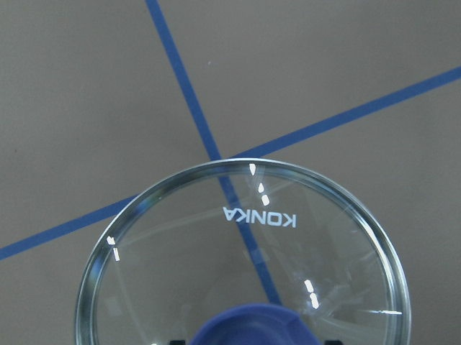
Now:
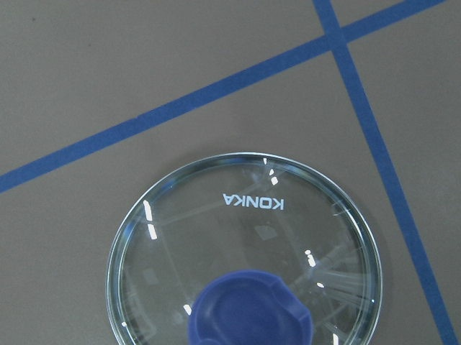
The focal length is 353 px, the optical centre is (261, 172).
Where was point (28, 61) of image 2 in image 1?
[12, 172]
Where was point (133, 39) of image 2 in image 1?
[84, 160]
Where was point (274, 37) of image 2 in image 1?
[180, 162]
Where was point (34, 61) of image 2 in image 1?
[16, 172]
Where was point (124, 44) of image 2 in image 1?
[78, 163]
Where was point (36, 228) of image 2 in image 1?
[9, 288]
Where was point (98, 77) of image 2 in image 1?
[58, 185]
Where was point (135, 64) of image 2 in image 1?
[84, 177]
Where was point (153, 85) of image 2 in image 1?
[95, 192]
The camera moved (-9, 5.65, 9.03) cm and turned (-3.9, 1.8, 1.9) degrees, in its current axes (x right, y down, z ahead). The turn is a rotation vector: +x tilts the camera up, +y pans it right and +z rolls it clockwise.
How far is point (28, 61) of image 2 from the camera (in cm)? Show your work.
Match in image 1: (12, 172)
Lens distortion: small
With the camera's turn undone = (12, 172) rotated by (3.9, -1.8, -1.9) degrees = (-6, 156)
Shift in y = 156 − 61 = 95 px
Pixels from centre = 156 − 172 = -16 px
Depth = (focal length × move down − pixels from centre × move ahead) ÷ shift = (353 × 5.65 − (-16) × 9.03) ÷ 95 = (1994.45 − (-144.48)) ÷ 95 = 2138.93 ÷ 95 = 22.5 cm
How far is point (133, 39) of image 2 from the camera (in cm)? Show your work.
Match in image 1: (84, 160)
Lens distortion: small
With the camera's turn undone = (84, 160) rotated by (3.9, -1.8, -1.9) degrees = (68, 142)
Shift in y = 142 − 39 = 103 px
Pixels from centre = 142 − 172 = -30 px
Depth = (focal length × move down − pixels from centre × move ahead) ÷ shift = (353 × 5.65 − (-30) × 9.03) ÷ 103 = (1994.45 − (-270.9)) ÷ 103 = 2265.35 ÷ 103 = 22.0 cm
